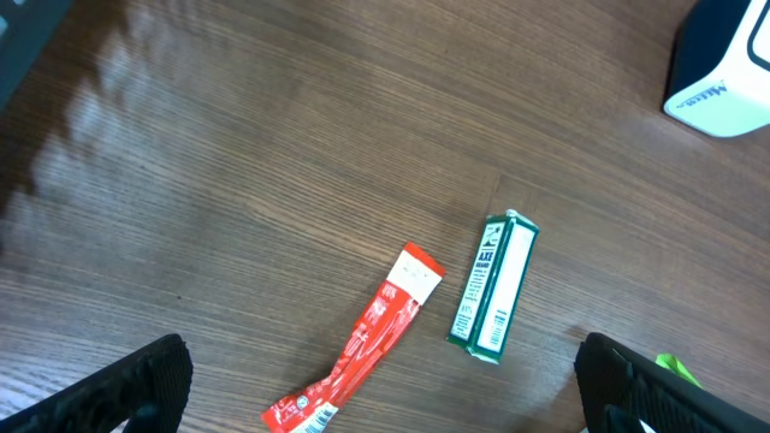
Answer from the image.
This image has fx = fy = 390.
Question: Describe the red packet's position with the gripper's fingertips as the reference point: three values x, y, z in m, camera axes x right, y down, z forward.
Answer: (-0.049, 0.084, 0.143)

